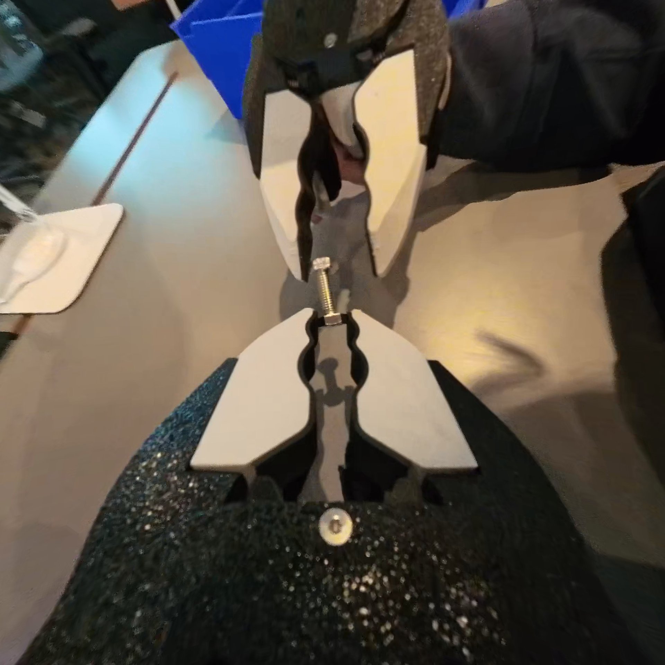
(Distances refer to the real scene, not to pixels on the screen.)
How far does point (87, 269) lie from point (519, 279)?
1.487 ft

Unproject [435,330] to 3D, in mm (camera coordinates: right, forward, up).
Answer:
(73, 199, 1)

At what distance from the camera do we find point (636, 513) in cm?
13.5

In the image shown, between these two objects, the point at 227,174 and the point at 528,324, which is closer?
the point at 528,324

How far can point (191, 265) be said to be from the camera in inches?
11.67

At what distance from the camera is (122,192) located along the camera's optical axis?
39.9 cm

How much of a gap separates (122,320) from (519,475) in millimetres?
348

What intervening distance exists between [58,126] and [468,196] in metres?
3.73

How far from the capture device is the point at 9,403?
284mm

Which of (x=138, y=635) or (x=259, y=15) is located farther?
(x=259, y=15)

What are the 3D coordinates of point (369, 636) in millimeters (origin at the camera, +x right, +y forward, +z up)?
(5, 39, -42)

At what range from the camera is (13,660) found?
184 mm

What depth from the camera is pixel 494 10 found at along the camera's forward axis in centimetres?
18.0

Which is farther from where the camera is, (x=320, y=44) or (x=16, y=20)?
(x=16, y=20)

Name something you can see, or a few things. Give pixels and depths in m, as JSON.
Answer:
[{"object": "nut", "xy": [321, 263], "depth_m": 0.143}, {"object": "silver bolt", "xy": [326, 291], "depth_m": 0.139}, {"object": "flat white plate", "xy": [61, 251], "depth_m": 0.365}]

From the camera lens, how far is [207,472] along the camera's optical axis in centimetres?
6.2

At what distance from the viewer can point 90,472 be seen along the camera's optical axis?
0.23 meters

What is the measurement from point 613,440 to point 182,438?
20.5 cm
